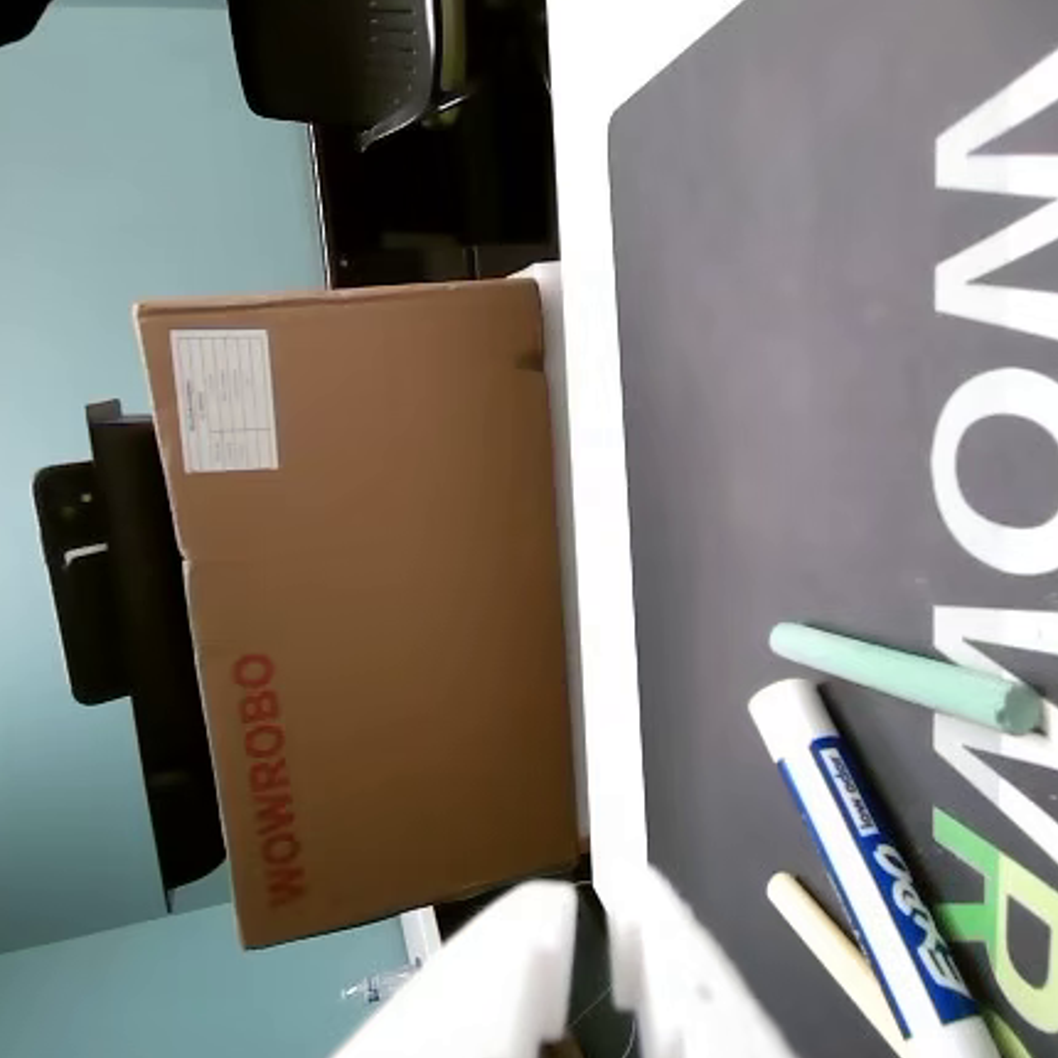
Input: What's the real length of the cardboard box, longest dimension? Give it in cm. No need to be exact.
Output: 40 cm
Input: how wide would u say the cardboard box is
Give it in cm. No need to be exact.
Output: 22 cm
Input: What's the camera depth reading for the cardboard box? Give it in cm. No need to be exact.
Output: 50 cm
